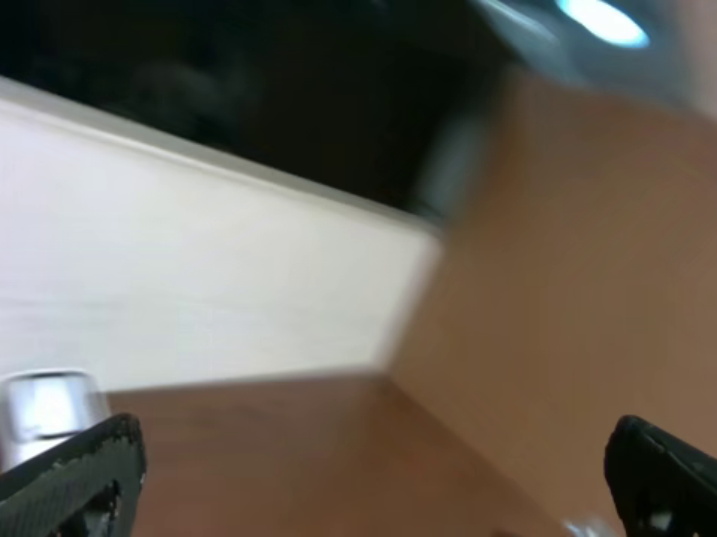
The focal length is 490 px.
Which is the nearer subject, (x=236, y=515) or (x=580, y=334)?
(x=236, y=515)

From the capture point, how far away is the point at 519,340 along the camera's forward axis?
1.003m

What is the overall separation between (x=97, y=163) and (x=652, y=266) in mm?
896

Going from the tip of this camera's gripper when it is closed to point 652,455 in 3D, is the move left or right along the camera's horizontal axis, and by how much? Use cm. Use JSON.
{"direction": "right", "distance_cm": 4.8}

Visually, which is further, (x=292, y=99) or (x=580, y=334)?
(x=580, y=334)

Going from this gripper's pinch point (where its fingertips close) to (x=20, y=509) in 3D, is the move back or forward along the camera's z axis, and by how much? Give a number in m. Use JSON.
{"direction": "back", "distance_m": 0.028}

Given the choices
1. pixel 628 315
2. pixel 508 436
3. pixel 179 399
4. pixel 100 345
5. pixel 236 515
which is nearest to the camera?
pixel 236 515

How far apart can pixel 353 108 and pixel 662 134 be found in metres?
0.576

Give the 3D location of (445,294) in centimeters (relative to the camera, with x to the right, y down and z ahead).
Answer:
(20.3, 6.0, 111.8)

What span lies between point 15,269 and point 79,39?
268 millimetres

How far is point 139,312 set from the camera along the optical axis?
2.219ft

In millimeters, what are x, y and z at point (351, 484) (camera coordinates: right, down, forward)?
(-10, 334, 749)

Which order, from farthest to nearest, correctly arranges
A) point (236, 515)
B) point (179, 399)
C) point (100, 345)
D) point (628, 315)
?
point (628, 315)
point (179, 399)
point (100, 345)
point (236, 515)

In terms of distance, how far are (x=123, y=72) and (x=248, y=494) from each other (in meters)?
0.559

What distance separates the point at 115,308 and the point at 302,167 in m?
0.382

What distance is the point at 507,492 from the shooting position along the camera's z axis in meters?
0.923

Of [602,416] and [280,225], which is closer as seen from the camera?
[280,225]

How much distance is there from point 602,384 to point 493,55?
0.737 m

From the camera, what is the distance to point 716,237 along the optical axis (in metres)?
0.812

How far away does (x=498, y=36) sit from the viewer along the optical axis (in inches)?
41.66

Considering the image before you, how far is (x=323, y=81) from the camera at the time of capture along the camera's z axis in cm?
80.3

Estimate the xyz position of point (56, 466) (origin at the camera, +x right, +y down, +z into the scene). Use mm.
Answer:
(-46, 30, 74)

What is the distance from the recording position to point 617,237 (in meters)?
0.908

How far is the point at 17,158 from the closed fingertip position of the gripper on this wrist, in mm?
548

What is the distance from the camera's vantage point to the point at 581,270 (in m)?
0.942

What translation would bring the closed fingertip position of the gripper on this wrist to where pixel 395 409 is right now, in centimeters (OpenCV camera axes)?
(7.7, 27.0, 94.6)

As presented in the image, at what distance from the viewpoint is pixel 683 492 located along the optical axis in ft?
0.236
